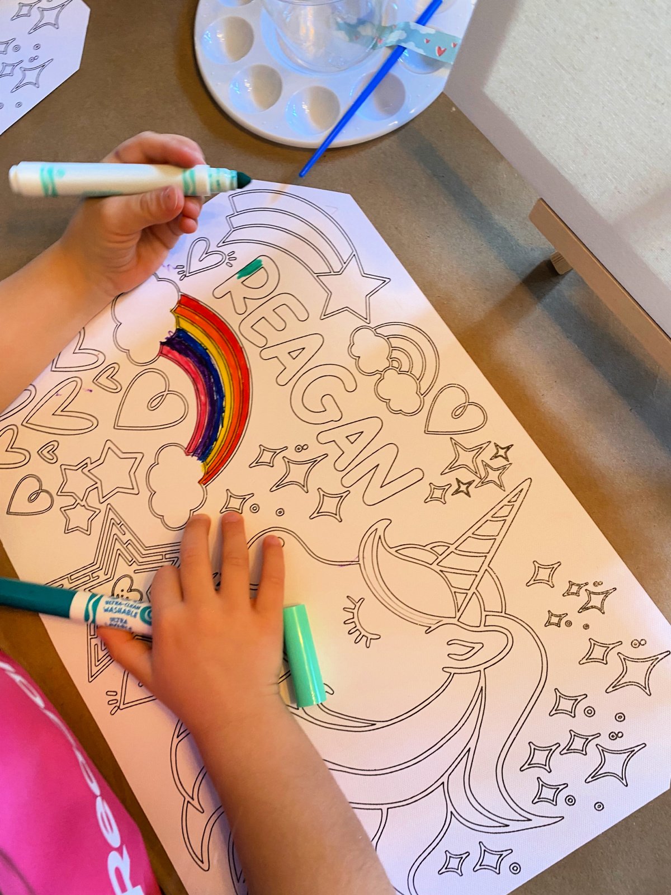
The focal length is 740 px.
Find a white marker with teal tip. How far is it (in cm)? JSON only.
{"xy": [118, 178], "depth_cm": 37.1}
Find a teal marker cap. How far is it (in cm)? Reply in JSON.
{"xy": [302, 657], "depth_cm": 38.1}
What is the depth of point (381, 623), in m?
0.38
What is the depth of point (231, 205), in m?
0.44
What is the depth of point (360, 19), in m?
0.45
